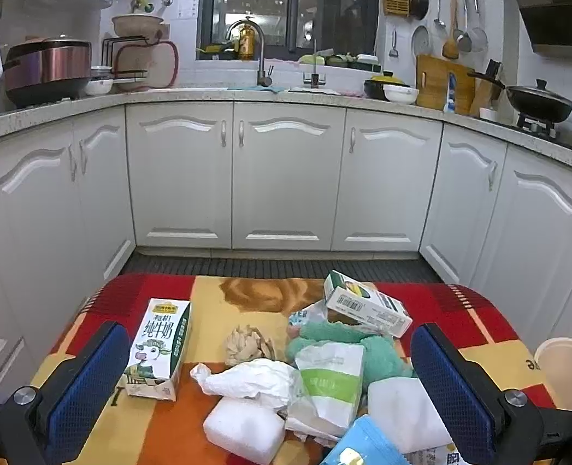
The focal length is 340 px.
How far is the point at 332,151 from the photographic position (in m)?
1.366

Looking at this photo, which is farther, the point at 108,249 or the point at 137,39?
the point at 137,39

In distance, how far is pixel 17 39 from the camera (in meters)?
0.831

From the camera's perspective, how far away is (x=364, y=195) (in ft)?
4.802

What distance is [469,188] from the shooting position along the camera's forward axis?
3.862 ft

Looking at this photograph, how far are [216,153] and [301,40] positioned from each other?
0.996 metres

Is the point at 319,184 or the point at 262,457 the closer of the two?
the point at 262,457

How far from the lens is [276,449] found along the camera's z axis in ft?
0.737

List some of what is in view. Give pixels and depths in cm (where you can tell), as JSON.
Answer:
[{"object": "crumpled white tissue", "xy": [253, 380], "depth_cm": 25.5}, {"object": "white-and-green pouch", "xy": [332, 383], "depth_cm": 22.9}, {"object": "milk carton", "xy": [158, 350], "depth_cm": 28.3}, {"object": "green cloth", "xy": [330, 336]}]

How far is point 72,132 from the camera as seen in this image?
31.59 inches

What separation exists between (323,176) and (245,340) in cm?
118.1

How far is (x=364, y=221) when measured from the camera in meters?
1.518

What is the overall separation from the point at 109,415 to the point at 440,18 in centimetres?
198.7

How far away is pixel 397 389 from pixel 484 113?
1.586 meters

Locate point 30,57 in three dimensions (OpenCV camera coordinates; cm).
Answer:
(-80.4, -56.6, 73.2)

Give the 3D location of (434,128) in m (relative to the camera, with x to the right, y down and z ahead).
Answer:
(0.665, -0.462, 1.355)

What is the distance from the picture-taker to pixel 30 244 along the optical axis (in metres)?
0.621

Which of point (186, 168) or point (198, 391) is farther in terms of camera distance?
point (186, 168)
